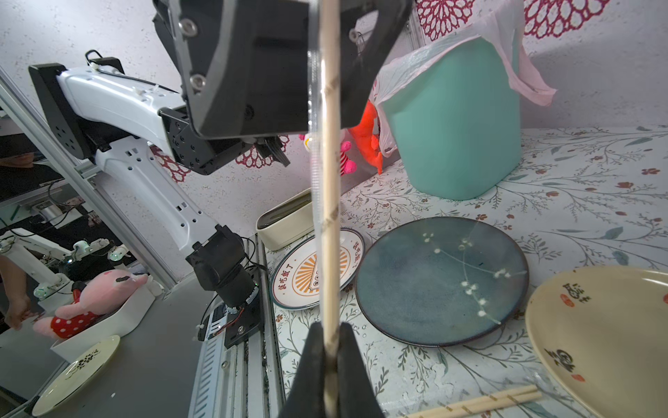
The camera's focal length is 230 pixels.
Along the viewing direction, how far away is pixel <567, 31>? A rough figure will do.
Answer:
47 cm
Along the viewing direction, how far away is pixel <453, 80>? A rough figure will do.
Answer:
35 cm
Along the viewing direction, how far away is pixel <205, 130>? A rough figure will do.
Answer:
11 cm
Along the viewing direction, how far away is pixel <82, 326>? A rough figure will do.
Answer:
57 cm
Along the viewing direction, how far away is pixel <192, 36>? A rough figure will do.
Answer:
11 cm
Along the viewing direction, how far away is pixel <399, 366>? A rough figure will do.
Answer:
26 cm
